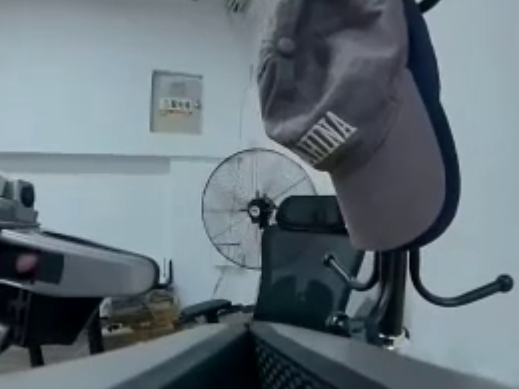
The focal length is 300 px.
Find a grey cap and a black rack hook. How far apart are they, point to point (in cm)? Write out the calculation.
Grey cap: pixel (340, 98), depth ≈ 22.6 cm
Black rack hook: pixel (504, 282), depth ≈ 27.4 cm
Gap in the image plane ≈ 28.1 cm
Depth gap = 27.4 - 22.6 = 4.8 cm
Distance = sqrt(gap in the image plane^2 + depth gap^2) = sqrt(28.1^2 + 4.8^2) = 28.5 cm
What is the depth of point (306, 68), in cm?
26.9
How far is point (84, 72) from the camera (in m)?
2.191
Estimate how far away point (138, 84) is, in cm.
239.4
